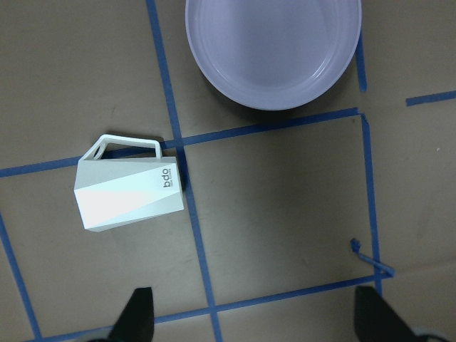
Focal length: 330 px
1. Find the gripper-frame vertical offset from the pointing axis to the plate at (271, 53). Reply in plain English.
Looks like 17.3 cm up.
2. From the jaws, how far left or right is the plate? Reply in plain English.
Roughly 3.7 cm right for the plate.
